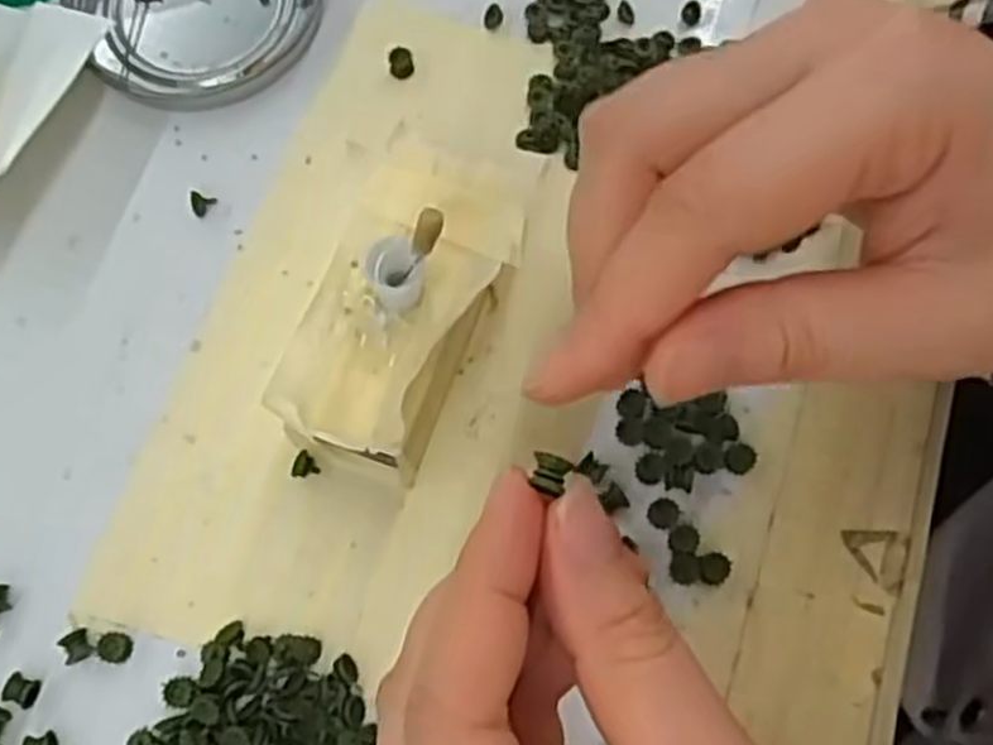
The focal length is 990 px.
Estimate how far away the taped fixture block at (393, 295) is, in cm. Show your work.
Endpoints: (462, 164), (322, 462)
True size ≈ 8.4 cm
Size in pixels = sqrt((462 - 322)^2 + (462 - 164)^2) = 329 px
Distance from the camera = focal length * true size / size in pixels = 990 * 8.4 / 329 = 25.3 cm
